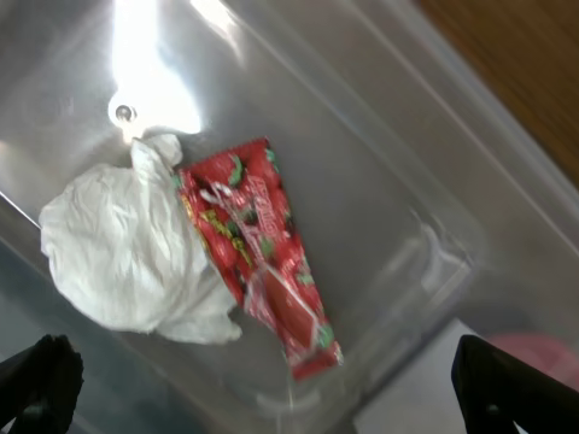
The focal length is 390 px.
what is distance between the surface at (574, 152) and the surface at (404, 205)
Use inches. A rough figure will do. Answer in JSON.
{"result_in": 4}
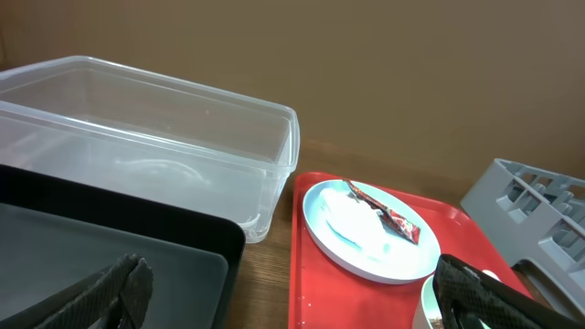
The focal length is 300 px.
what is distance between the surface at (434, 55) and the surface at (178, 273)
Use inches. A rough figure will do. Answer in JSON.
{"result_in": 22}
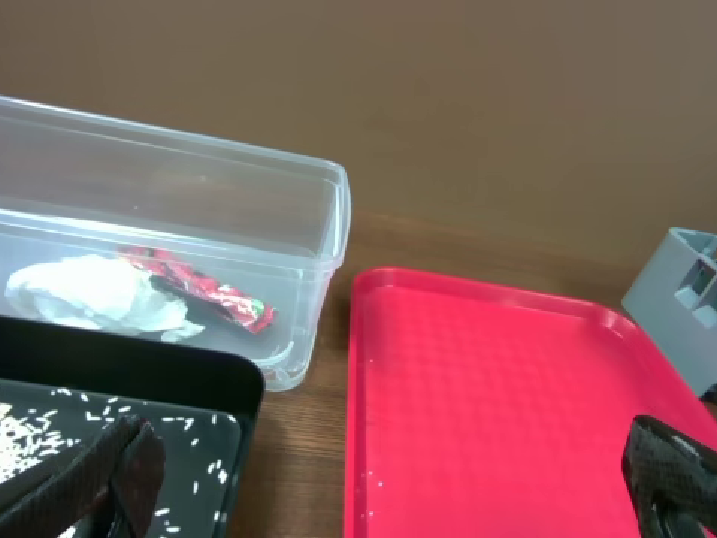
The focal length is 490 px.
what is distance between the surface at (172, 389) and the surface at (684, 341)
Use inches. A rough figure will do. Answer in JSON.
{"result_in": 18}
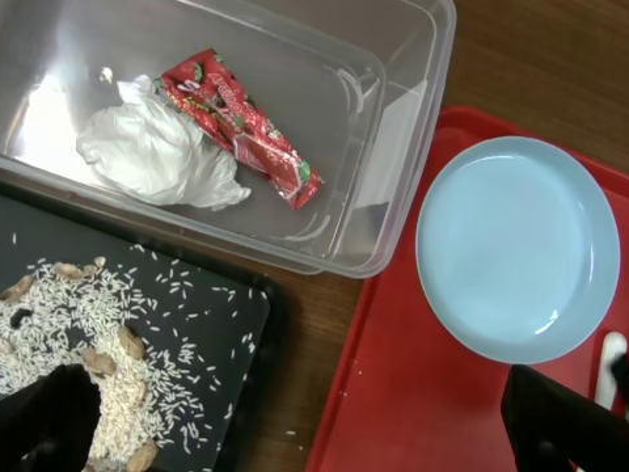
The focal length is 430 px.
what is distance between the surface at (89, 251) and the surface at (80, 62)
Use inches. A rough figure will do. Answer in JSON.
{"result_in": 6}
